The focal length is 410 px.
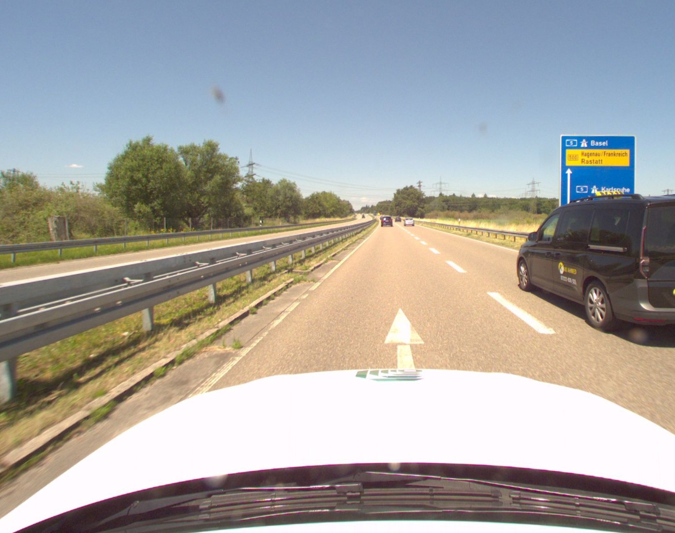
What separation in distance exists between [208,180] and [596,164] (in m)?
43.3

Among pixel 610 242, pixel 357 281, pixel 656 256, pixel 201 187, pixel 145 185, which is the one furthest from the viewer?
pixel 201 187

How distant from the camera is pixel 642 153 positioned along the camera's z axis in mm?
15908

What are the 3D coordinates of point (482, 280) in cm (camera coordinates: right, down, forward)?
(342, 32, 932)

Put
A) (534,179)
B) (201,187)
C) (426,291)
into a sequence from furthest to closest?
(201,187) → (534,179) → (426,291)

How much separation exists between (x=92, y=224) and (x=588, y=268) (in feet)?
124

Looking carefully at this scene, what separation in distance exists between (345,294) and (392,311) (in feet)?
5.67

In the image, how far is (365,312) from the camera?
6.57 metres

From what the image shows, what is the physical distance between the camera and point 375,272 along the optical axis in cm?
1129

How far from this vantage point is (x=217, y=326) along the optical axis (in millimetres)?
5831

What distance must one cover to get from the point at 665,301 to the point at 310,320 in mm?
4398

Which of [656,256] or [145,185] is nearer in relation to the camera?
[656,256]

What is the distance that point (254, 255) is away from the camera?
908 centimetres

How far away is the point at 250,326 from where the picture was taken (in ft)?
19.8

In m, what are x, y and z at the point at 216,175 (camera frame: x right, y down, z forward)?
(-16.89, -12.87, 59.19)

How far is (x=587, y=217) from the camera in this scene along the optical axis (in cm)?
553

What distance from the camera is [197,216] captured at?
54.9 meters

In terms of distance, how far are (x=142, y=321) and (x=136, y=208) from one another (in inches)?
1528

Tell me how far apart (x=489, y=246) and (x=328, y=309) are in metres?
14.6

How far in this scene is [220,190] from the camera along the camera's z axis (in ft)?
168

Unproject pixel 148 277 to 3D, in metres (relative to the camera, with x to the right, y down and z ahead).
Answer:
(-2.48, 0.12, 5.86)

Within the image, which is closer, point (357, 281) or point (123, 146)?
point (357, 281)

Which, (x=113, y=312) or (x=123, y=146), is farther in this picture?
(x=123, y=146)
